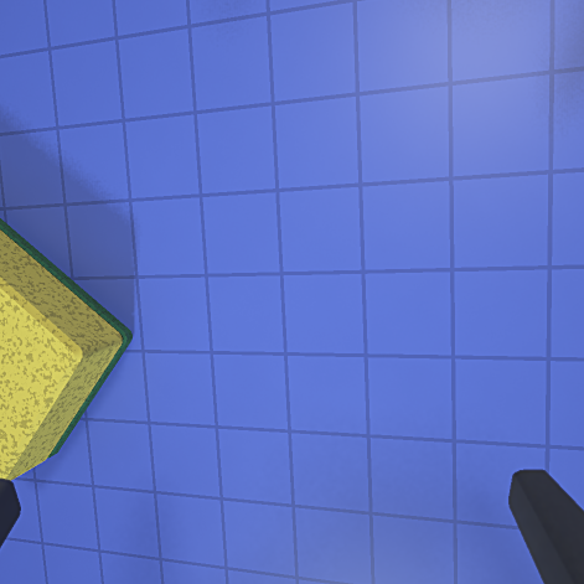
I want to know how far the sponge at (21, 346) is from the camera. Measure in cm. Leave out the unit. 18.7
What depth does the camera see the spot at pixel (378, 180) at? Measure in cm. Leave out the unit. 17.8
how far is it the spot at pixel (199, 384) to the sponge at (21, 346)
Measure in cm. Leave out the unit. 6.5
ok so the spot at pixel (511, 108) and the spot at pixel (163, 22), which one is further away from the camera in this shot spot at pixel (163, 22)
